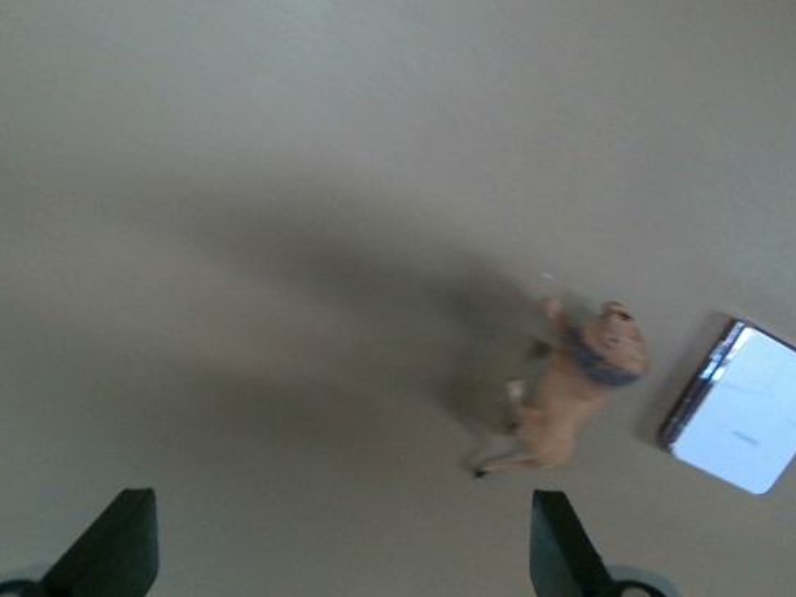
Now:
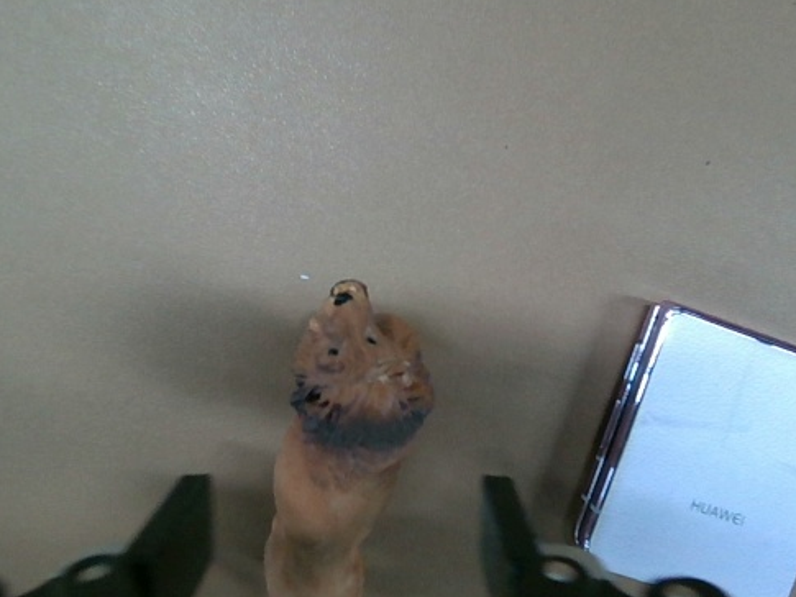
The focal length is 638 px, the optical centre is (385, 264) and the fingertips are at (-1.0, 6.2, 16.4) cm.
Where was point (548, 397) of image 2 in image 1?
[665, 362]
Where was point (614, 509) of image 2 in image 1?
[691, 428]
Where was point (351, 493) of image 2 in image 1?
[592, 403]
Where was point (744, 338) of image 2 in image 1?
[784, 349]
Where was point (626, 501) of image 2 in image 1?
[699, 425]
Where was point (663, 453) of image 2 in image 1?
[726, 403]
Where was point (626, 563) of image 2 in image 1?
[690, 457]
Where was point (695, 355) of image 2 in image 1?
[756, 354]
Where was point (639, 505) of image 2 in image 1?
[705, 428]
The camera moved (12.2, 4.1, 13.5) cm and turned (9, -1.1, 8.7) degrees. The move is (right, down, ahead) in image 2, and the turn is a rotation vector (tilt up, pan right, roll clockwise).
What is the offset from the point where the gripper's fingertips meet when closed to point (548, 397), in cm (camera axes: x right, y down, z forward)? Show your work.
Same point in image 1: (665, 362)
Lens distortion: small
Corrected for the turn = (665, 362) rotated by (-9, 1.1, -8.7) degrees = (709, 422)
Parallax in x = 709 - 548 = 161 px
Pixels from centre = 709 - 385 = 324 px
Depth = (focal length * move right - pixels from centre * move ahead) / parallax = (638 * 12.2 - 324 * 13.5) / 161 = (7783.6 - 4374) / 161 = 3409.6 / 161 = 21.2 cm
Right of the camera = (x - centre x) * depth / focal length = (548 - 385) * 21.2 / 638 = 5.4 cm
Down from the camera = (y - centre y) * depth / focal length = (397 - 264) * 21.2 / 638 = 4.4 cm
Offset = (right, down, depth) - fingertips = (5.4, 4.4, 21.2) - (-1.0, 6.2, 16.4) = (6.4, -1.8, 4.8) cm
Between the fingers? no
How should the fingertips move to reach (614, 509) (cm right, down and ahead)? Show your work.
Same point in image 1: (691, 428)
Lens distortion: small
Corrected for the turn = (691, 428) rotated by (-9, 1.1, -8.7) degrees = (752, 489)
Parallax in x = 752 - 614 = 138 px
Pixels from centre = 752 - 385 = 367 px
Depth = (focal length * move right - pixels from centre * move ahead) / parallax = (638 * 12.2 - 367 * 13.5) / 138 = (7783.6 - 4954.5) / 138 = 2829.1 / 138 = 20.5 cm
Right of the camera = (x - centre x) * depth / focal length = (614 - 385) * 20.5 / 638 = 7.4 cm
Down from the camera = (y - centre y) * depth / focal length = (509 - 264) * 20.5 / 638 = 7.9 cm
Offset = (right, down, depth) - fingertips = (7.4, 7.9, 20.5) - (-1.0, 6.2, 16.4) = (8.4, 1.7, 4.1) cm
Between the fingers? no
